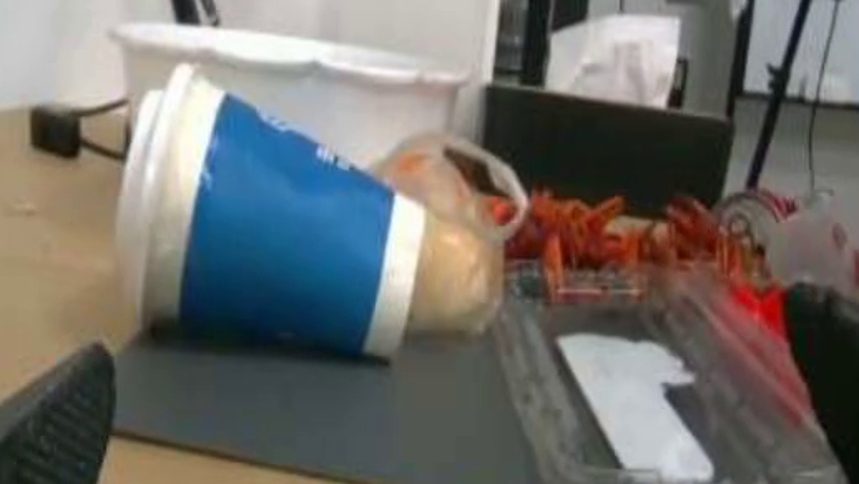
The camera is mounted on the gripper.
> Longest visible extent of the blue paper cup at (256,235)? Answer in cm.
12.2
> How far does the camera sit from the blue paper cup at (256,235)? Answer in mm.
326
